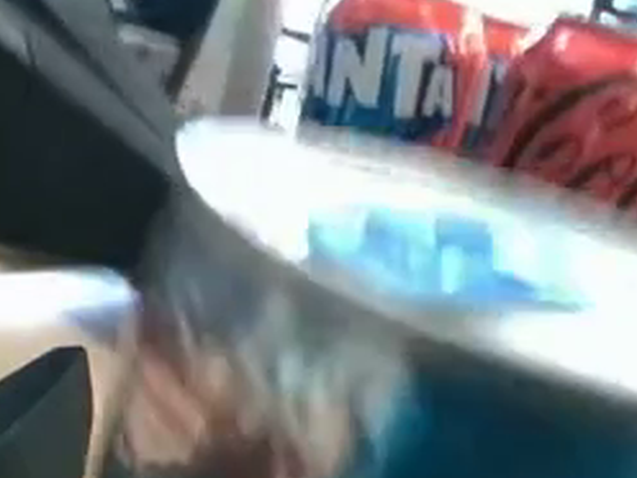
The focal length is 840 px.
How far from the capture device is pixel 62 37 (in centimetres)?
12.1

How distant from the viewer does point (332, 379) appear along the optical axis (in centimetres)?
6.6

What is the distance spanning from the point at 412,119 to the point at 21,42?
0.707 ft

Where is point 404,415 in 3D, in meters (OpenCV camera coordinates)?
(0.006, 0.013, 0.063)

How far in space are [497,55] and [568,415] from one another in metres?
0.281

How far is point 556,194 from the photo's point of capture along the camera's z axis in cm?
24.9

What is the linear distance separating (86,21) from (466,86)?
20.8cm

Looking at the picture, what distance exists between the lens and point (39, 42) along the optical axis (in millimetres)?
109

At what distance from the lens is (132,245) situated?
0.107 m

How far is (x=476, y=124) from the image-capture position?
32.2 cm

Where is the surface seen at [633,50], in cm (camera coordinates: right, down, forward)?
(9.1, -5.5, 24.5)

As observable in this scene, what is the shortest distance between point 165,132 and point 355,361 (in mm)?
57

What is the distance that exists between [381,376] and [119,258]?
0.054m

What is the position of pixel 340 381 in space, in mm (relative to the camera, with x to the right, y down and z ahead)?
(2, 11, 66)

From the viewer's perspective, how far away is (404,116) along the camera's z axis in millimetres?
307

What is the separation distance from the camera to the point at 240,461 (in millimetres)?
70

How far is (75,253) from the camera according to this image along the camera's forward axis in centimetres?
10.9
